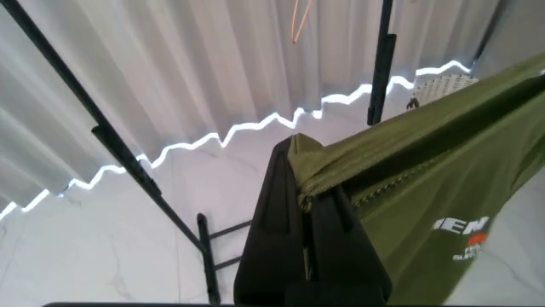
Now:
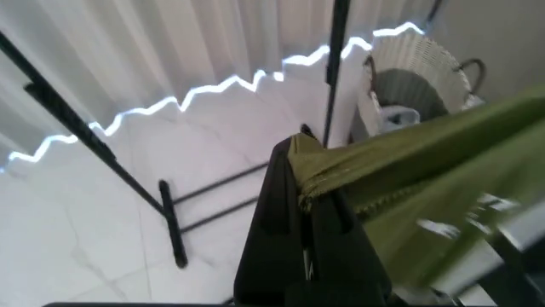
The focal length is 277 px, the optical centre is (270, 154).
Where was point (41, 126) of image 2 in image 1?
[97, 156]
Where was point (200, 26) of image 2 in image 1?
[244, 68]
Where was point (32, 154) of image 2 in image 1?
[88, 182]
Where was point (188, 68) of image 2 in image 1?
[231, 106]
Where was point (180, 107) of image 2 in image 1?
[221, 143]
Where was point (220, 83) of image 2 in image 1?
[261, 120]
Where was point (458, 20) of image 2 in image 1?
[510, 58]
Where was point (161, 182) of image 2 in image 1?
[199, 215]
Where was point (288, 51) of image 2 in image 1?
[328, 90]
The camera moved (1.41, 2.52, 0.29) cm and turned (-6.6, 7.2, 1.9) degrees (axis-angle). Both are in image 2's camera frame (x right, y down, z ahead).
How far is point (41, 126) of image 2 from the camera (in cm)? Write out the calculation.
Same point in image 1: (97, 156)
Lens distortion: small
Corrected for the turn = (97, 156) rotated by (6.6, -7.2, -1.9) degrees = (43, 130)
Shift in y = 130 - 126 = 4 px, too small to triangulate
Depth ≈ 136.3 cm
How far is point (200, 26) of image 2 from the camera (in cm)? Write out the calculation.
Same point in image 1: (244, 68)
Lens distortion: small
Corrected for the turn = (244, 68) rotated by (6.6, -7.2, -1.9) degrees = (203, 31)
Shift in y = 31 - 26 = 5 px, too small to triangulate
Depth ≈ 127.7 cm
